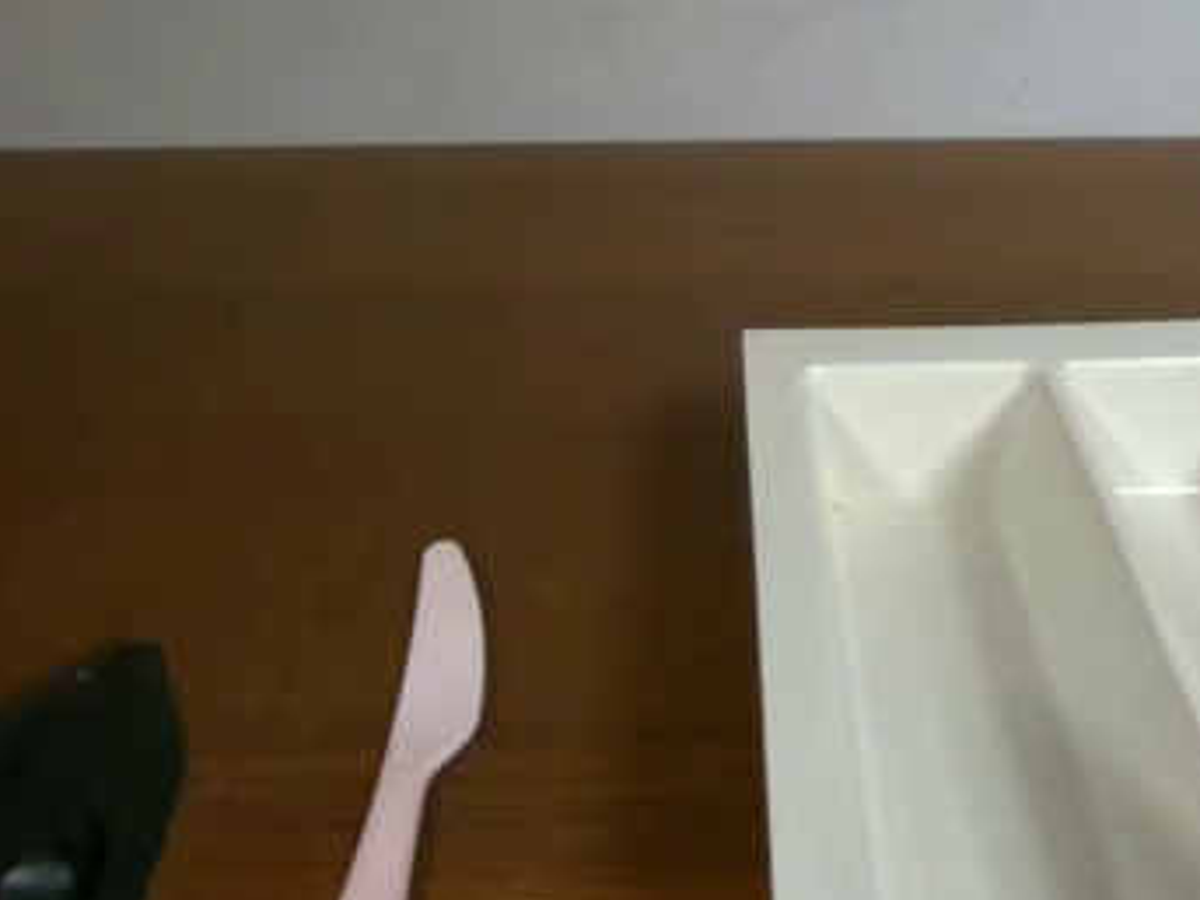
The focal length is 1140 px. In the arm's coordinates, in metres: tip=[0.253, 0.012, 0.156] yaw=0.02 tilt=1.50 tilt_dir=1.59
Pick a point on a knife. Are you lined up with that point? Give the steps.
Knife: pixel (418, 751)
Where the gripper would land, going straight down: below the picture
Offset right in the picture: about -0.078 m
Offset up in the picture: about 0.123 m
Picture right, in the arm's axes = (cos(yaw), sin(yaw)) = (cos(0.02), sin(0.02)) = (1.000, 0.020)
Picture up, in the arm's axes = (-sin(yaw), cos(yaw)) = (-0.020, 1.000)
Move = offset right * picture right + offset up * picture up = -0.078 * (1.000, 0.020) + 0.123 * (-0.020, 1.000) = (-0.080, 0.121) m
Target = tip + move = (0.253, 0.012) + (-0.080, 0.121) = (0.173, 0.133) m
Distance to move = sqrt((-0.080)^2 + 0.121^2) = 0.145 m
Lined up (within 0.02 m)? 0.145 >= 0.02, so no
